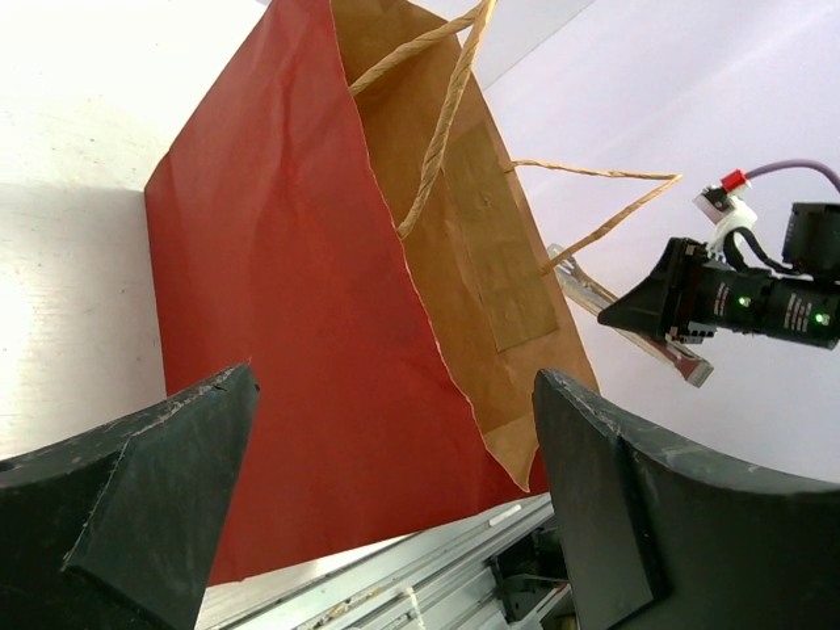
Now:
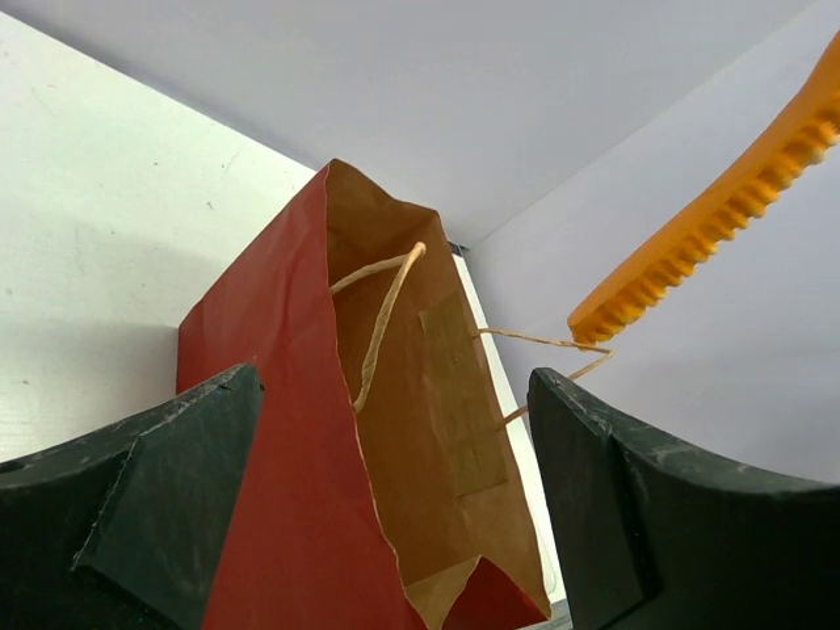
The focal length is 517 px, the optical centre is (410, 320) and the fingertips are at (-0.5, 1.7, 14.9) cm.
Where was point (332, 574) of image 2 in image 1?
[379, 435]
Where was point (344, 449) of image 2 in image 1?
[387, 286]
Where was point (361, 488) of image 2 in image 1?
[415, 330]
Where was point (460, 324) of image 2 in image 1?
[488, 159]
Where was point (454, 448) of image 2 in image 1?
[491, 299]
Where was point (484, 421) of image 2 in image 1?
[527, 266]
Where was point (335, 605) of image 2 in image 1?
[385, 469]
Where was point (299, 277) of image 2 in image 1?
[302, 86]
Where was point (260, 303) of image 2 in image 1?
[248, 135]
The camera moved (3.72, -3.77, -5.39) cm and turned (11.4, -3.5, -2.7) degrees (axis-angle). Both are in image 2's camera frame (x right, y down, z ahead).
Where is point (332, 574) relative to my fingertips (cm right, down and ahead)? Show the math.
Match in image 1: (379, 435)
Lens distortion: small
Without the rotation = (379, 435) rotated by (-11.4, 3.5, 2.7) degrees = (401, 548)
Disparity in x = 401 - 332 = 69 px
Pixels from centre = 401 - 410 = -9 px
Depth = (focal length * move right - pixels from centre * move ahead) / disparity = (517 * 3.72 - (-9) * (-5.39)) / 69 = (1923.24 - 48.51) / 69 = 1874.73 / 69 = 27.2 cm
Right of the camera = (x - centre x) * depth / focal length = (332 - 410) * 27.2 / 517 = -4.1 cm
Down from the camera = (y - centre y) * depth / focal length = (574 - 320) * 27.2 / 517 = 13.4 cm
From the fingertips = (right, down, depth) - fingertips = (-4.1, 13.4, 27.2) - (-0.5, 1.7, 14.9) = (-3.6, 11.7, 12.3) cm
Is that point where the fingertips would close? no
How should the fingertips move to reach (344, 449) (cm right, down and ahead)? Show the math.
Match in image 1: (387, 286)
Lens distortion: small
Without the rotation = (387, 286) rotated by (-11.4, 3.5, 2.7) degrees = (418, 389)
Disparity in x = 418 - 344 = 74 px
Pixels from centre = 418 - 410 = 8 px
Depth = (focal length * move right - pixels from centre * move ahead) / disparity = (517 * 3.72 - 8 * (-5.39)) / 74 = (1923.24 - (-43.12)) / 74 = 1966.36 / 74 = 26.6 cm
Right of the camera = (x - centre x) * depth / focal length = (344 - 410) * 26.6 / 517 = -3.4 cm
Down from the camera = (y - centre y) * depth / focal length = (449 - 320) * 26.6 / 517 = 6.6 cm
From the fingertips = (right, down, depth) - fingertips = (-3.4, 6.6, 26.6) - (-0.5, 1.7, 14.9) = (-2.9, 4.9, 11.7) cm
Is that point where the fingertips would close? no
